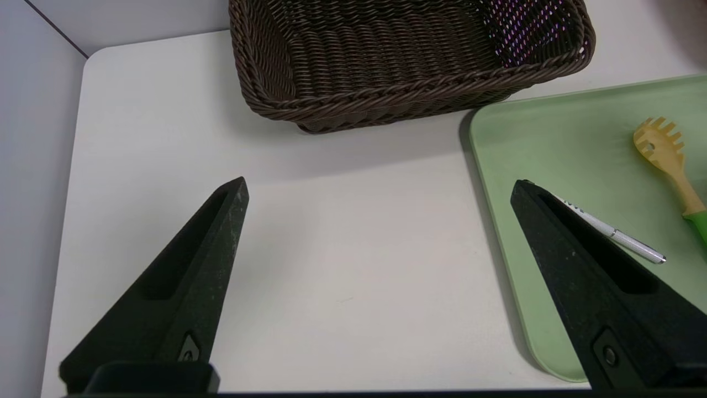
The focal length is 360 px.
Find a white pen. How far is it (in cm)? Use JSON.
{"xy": [654, 255], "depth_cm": 32.0}
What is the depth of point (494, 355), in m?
0.305
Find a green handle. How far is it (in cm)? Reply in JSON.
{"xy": [698, 219], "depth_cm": 32.5}
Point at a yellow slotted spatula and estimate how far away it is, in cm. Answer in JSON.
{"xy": [659, 147], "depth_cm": 35.0}
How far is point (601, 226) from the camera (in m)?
0.334
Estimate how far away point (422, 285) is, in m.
0.328
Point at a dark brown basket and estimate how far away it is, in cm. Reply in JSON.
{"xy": [349, 64], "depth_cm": 40.0}
